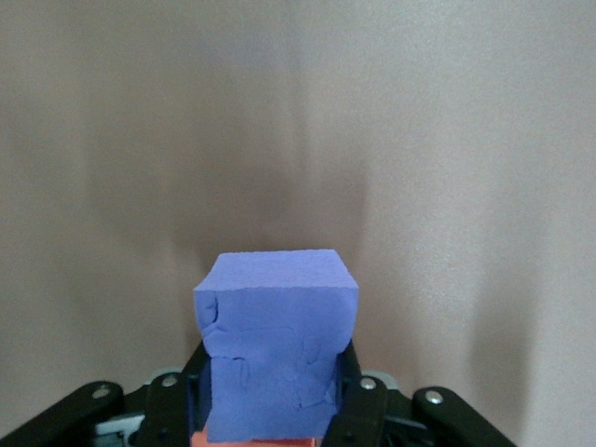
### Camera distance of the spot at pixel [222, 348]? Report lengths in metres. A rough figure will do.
I'd say 0.13 m.

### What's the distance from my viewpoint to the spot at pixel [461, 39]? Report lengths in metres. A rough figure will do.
Depth: 0.16 m.

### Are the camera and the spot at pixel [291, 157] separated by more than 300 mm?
No.

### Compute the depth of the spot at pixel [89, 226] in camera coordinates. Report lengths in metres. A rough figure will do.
0.20 m.

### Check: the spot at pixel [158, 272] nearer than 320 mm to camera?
Yes.

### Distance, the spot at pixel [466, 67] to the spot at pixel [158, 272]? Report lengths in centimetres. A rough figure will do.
19 cm or so.

